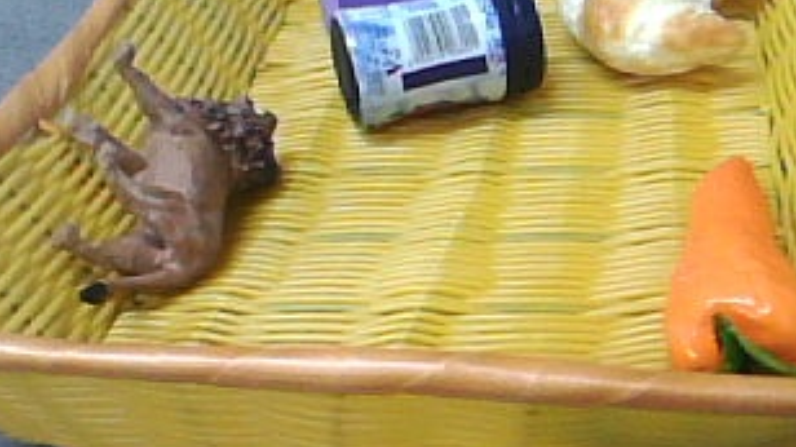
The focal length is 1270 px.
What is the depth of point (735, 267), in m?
0.349
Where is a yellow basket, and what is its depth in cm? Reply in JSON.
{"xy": [438, 295], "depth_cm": 41.1}
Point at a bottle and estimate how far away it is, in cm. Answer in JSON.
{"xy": [466, 42], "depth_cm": 48.8}
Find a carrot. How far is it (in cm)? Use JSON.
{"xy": [737, 275], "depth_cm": 34.4}
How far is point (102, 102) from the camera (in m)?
0.452
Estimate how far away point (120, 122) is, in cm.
45.2
